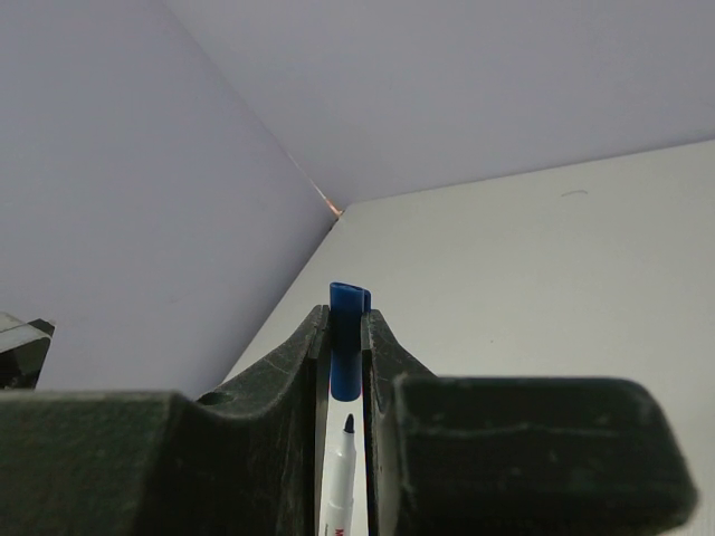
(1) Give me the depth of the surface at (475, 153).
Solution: Depth: 70.6 centimeters.
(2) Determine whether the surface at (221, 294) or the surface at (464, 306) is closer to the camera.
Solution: The nearer one is the surface at (464, 306).
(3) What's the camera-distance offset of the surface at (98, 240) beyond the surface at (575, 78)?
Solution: Estimated 13.2 centimeters.
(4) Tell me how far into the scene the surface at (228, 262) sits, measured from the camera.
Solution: Around 83.4 centimeters.
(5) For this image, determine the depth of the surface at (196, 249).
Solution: Looks like 78.9 centimeters.
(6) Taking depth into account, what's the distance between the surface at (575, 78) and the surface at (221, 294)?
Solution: Just about 66.7 centimeters.
